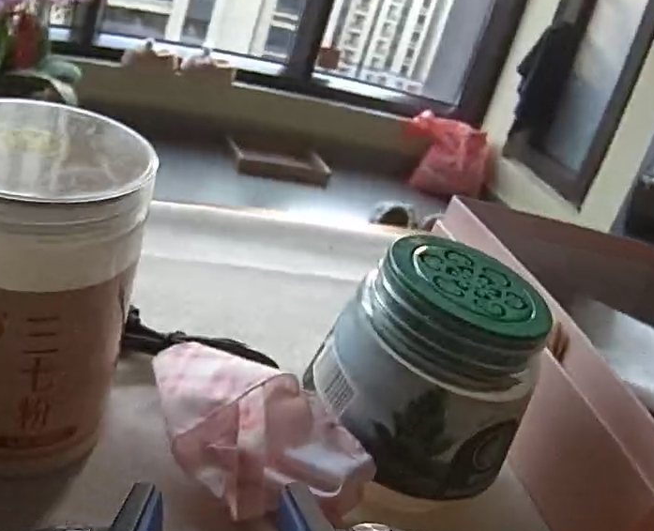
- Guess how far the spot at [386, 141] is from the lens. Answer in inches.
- That's 91.8 inches.
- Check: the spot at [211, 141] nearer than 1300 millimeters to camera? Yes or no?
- no
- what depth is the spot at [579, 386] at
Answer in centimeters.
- Roughly 26.8 centimeters from the viewpoint.
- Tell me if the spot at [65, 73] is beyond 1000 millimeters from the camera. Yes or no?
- yes
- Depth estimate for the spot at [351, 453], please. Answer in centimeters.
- 22.4 centimeters or so.
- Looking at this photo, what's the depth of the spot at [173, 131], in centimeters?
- I'd say 204.3 centimeters.
